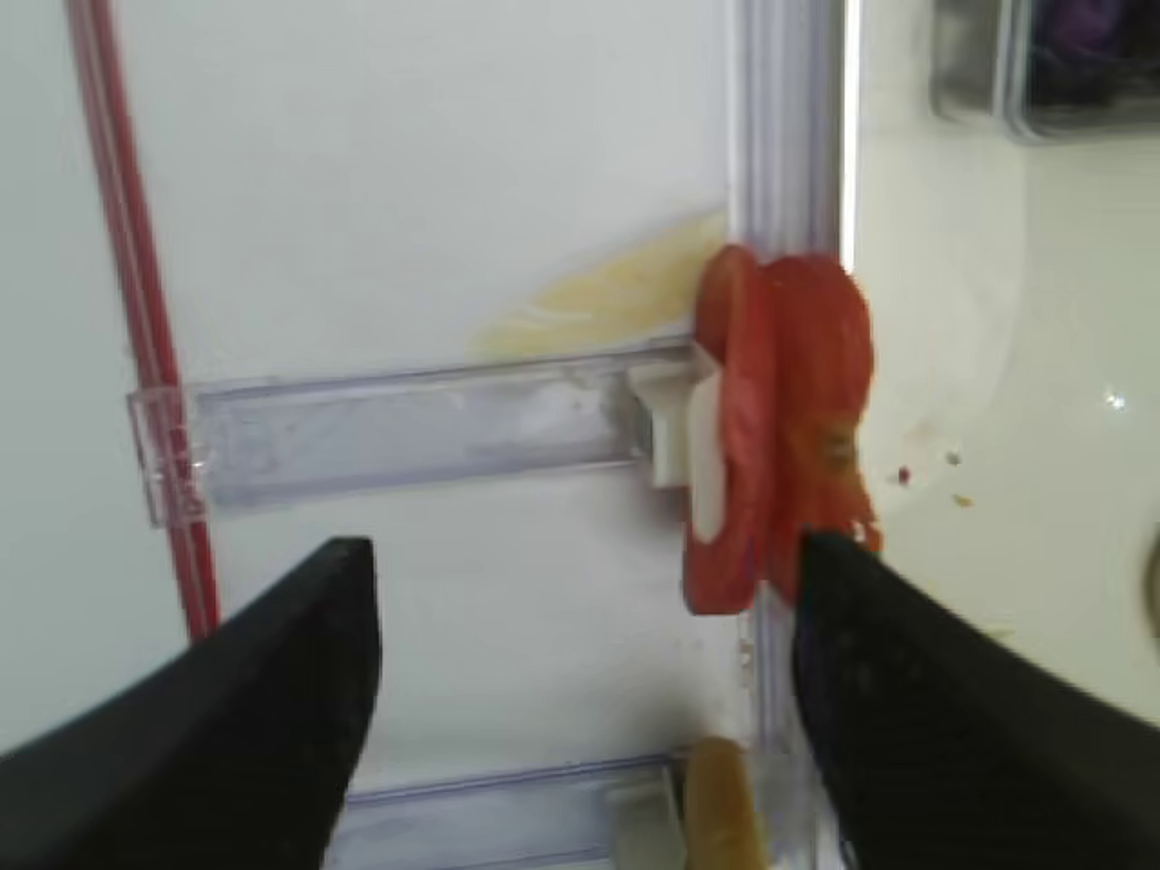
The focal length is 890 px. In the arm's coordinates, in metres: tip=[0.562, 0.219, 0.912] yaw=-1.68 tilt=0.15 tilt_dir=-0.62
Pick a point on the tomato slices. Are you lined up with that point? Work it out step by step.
Tomato slices: at (780, 437)
Going straight down, the gripper lands at: (544, 378)
Offset right in the picture ≈ 0.055 m
Offset up in the picture ≈ -0.005 m
Picture right, in the arm's axes = (cos(yaw), sin(yaw)) = (cos(-1.68), sin(-1.68)) = (-0.109, -0.994)
Picture up, in the arm's axes = (-sin(yaw), cos(yaw)) = (0.994, -0.109)
Move = offset right * picture right + offset up * picture up = 0.055 * (-0.109, -0.994) + (-0.005) * (0.994, -0.109) = (-0.011, -0.054) m
Target = tip + move = (0.562, 0.219) + (-0.011, -0.054) = (0.551, 0.165) m
Distance to move = sqrt((-0.011)^2 + (-0.054)^2) = 0.055 m
Lined up (within 0.02 m)? 0.055 >= 0.02, so no
